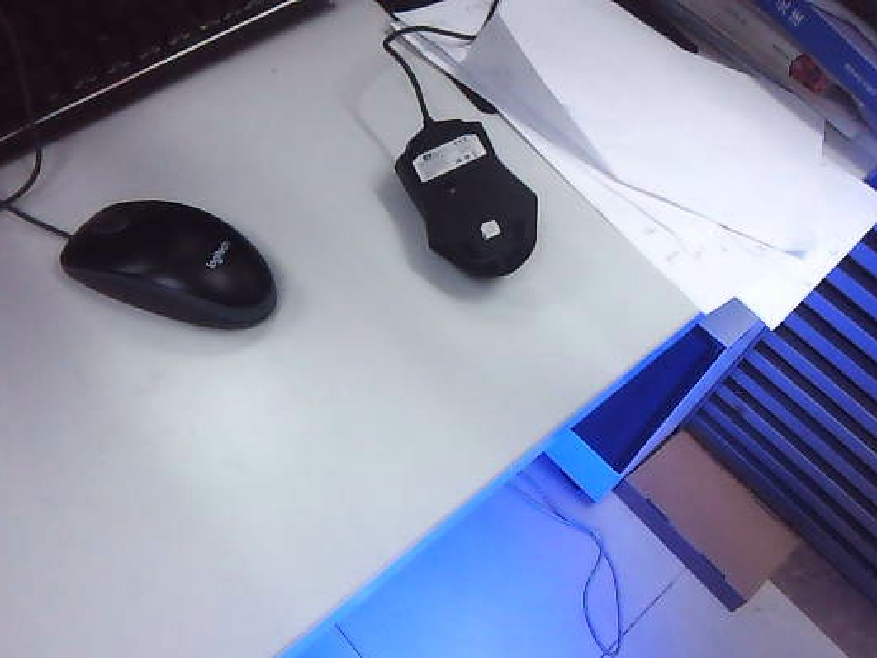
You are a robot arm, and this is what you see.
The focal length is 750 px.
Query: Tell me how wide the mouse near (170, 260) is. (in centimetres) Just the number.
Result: 6.1
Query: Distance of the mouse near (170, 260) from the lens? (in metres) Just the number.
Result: 0.385
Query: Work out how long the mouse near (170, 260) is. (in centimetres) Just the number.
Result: 10.6
